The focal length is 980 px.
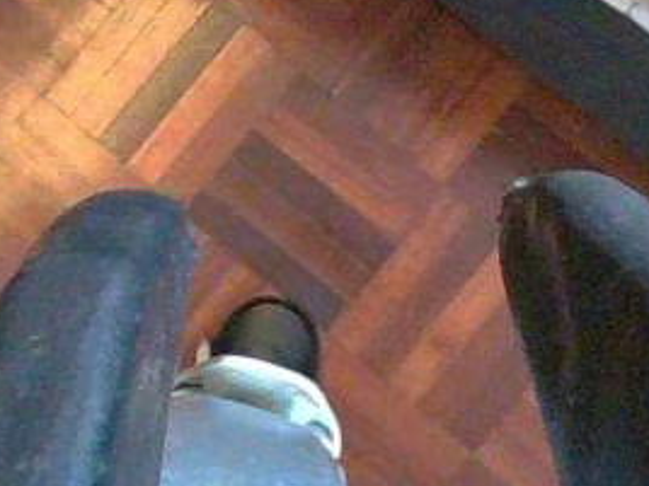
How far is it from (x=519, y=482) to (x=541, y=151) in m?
0.22

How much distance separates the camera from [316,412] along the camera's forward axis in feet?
1.25

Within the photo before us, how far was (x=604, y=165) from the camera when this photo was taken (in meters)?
0.65

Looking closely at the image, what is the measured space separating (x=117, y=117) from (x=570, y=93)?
0.996ft

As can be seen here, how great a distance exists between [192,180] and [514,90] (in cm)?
22.8

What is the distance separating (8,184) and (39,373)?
625 millimetres

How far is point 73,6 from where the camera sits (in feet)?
2.11

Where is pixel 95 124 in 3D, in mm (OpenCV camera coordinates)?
(-158, -81, 651)

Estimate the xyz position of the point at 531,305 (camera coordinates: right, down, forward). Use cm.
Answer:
(2.0, 0.6, 9.5)

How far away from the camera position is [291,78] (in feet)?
2.12

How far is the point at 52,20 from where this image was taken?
2.108ft

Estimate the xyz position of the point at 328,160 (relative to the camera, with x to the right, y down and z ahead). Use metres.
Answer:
(0.001, -0.056, 0.653)

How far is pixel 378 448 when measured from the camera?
664 millimetres

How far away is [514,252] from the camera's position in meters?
0.10

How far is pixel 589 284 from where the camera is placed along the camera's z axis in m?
0.08

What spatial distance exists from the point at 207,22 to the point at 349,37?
98 mm

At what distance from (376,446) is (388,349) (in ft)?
0.22

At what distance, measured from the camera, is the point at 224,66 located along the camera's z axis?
64.8cm
